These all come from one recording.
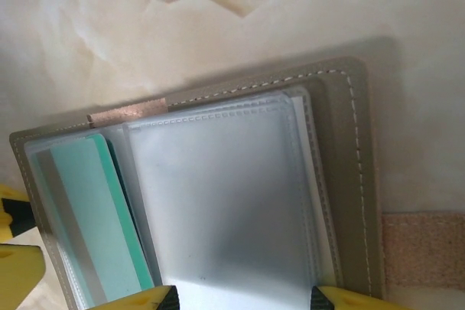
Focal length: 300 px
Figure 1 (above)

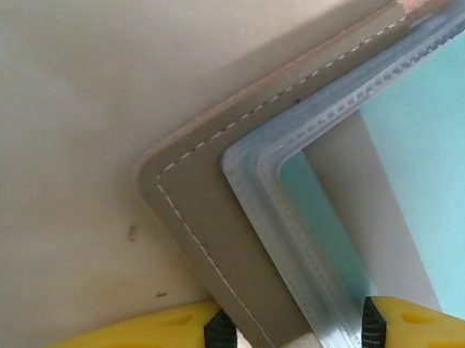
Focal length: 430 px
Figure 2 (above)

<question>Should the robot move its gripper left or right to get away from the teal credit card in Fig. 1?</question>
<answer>Right</answer>
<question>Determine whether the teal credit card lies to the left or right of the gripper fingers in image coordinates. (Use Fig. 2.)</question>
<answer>Right</answer>
